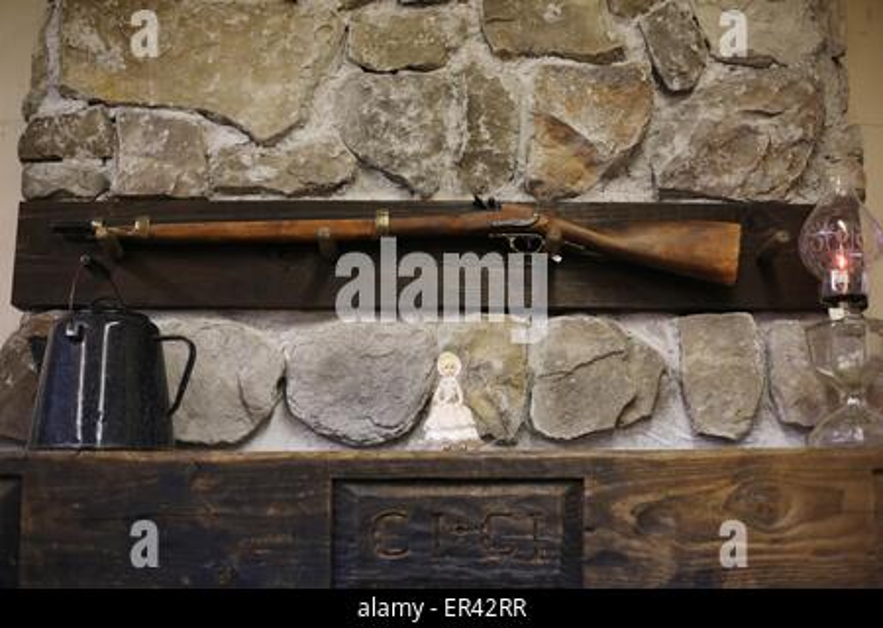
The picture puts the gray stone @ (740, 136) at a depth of 3.4m.
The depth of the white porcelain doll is 3.1m.
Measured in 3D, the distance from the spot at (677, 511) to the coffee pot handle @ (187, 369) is 0.9m.
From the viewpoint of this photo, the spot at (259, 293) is 3.3m away.
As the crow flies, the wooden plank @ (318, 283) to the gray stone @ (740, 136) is 0.8m.
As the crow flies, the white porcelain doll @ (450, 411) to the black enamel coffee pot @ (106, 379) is 0.6m.
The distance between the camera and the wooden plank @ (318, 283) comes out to 3.3m.
